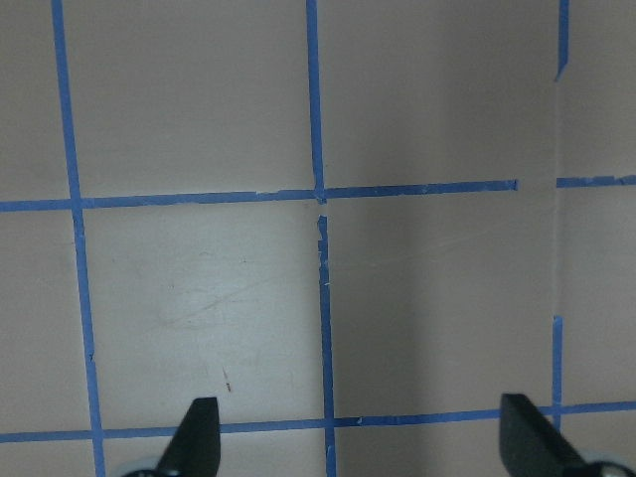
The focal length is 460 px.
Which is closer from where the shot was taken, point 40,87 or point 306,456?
point 40,87

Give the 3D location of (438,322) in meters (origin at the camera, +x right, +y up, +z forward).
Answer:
(0.121, -0.084, 0.473)

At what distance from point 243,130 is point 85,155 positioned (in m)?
0.155

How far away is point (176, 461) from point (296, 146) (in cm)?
36.9

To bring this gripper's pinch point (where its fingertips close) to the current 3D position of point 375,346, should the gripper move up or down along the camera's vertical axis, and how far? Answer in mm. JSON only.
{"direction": "down", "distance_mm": 52}

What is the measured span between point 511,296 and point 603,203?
0.131 meters

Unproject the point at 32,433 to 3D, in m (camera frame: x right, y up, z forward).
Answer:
(-0.299, -0.201, 0.475)

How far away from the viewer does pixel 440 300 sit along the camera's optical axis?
0.471m

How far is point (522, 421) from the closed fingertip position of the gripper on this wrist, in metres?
0.055

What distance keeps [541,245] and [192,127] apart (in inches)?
14.43

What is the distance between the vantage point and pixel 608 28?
44.6 centimetres

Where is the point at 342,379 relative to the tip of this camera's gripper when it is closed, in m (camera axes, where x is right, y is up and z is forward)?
(0.010, -0.086, 0.317)

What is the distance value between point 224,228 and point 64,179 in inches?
6.34

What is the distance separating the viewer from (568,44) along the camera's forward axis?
447mm

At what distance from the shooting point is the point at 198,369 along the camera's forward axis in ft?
1.550

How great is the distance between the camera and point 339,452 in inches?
19.13

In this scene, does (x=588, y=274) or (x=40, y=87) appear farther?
(x=588, y=274)

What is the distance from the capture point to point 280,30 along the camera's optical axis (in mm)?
438

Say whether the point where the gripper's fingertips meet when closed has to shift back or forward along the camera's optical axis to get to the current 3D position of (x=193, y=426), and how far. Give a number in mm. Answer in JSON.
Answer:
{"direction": "back", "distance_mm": 34}

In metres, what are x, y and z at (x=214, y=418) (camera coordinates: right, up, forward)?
(-0.032, -0.054, 0.140)

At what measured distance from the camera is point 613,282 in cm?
47.3

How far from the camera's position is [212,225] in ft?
1.498

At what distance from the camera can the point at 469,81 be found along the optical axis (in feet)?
1.470
